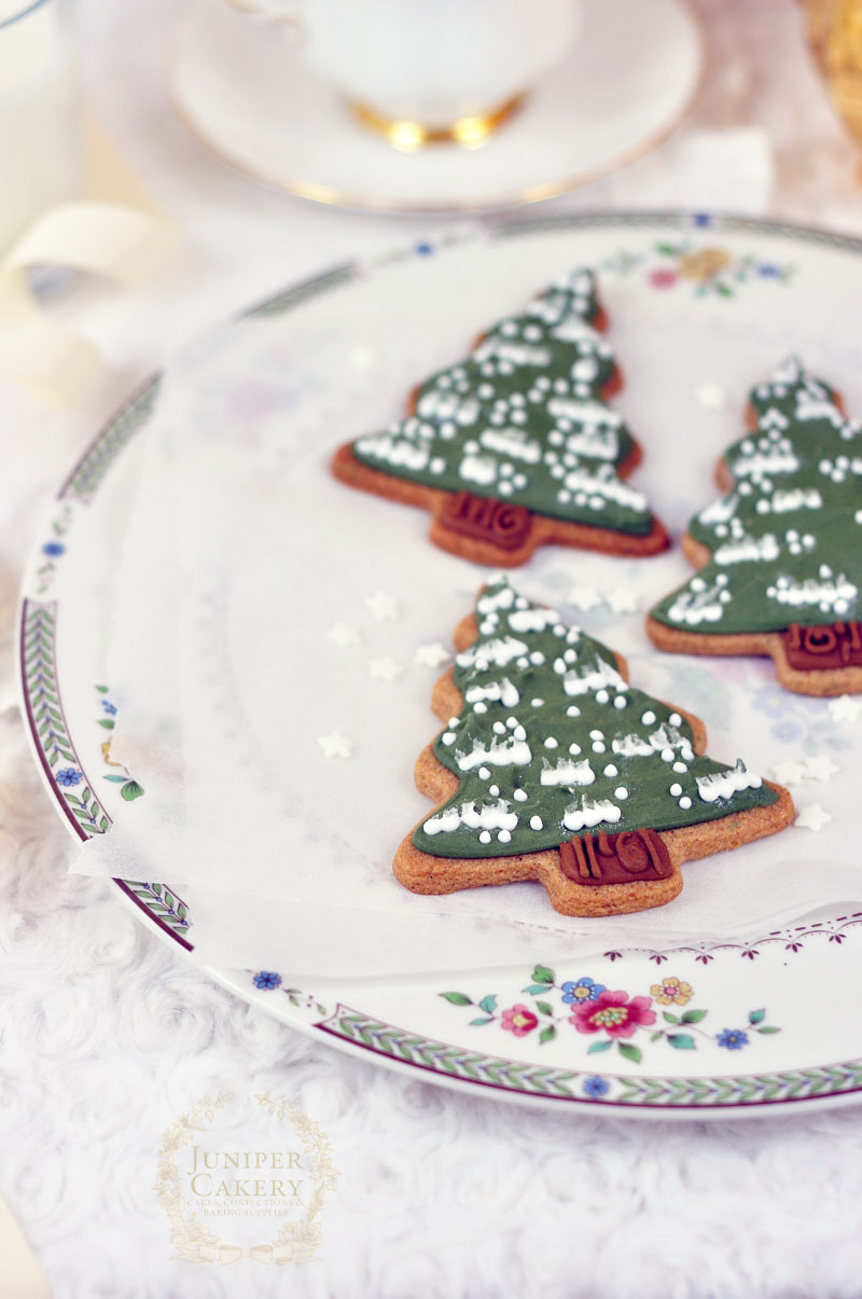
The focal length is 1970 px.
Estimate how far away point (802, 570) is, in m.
0.431
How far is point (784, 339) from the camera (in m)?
0.488
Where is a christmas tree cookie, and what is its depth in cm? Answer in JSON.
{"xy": [569, 773], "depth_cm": 39.2}
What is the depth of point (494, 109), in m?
0.537
